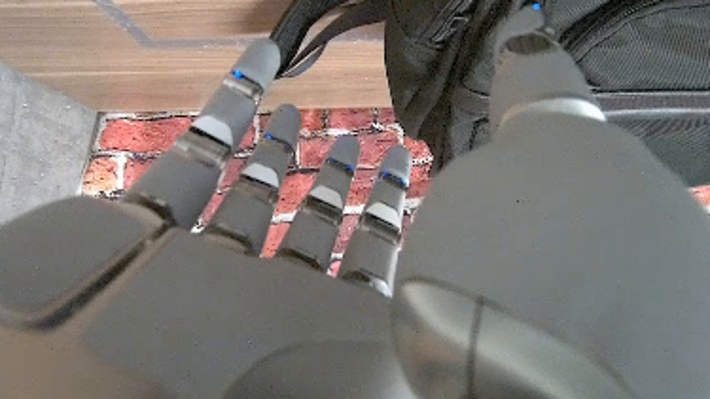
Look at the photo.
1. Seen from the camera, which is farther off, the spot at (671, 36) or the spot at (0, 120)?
The spot at (0, 120)
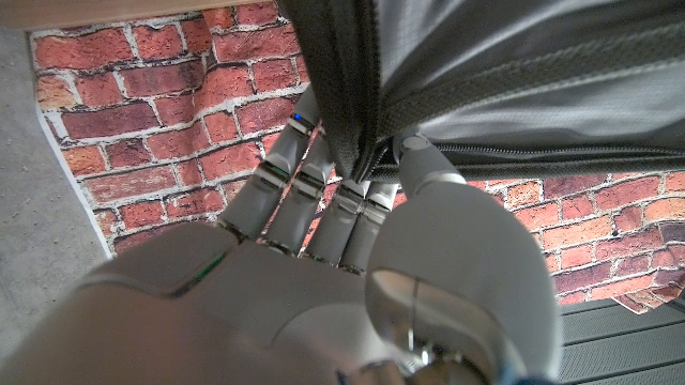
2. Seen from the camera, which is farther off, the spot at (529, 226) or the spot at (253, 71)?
The spot at (529, 226)
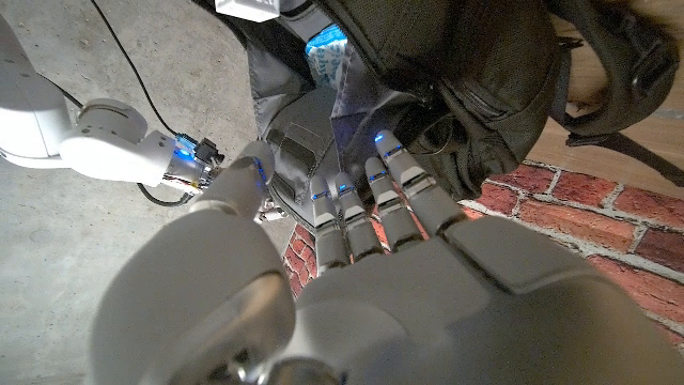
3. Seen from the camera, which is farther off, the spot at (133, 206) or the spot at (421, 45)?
The spot at (133, 206)
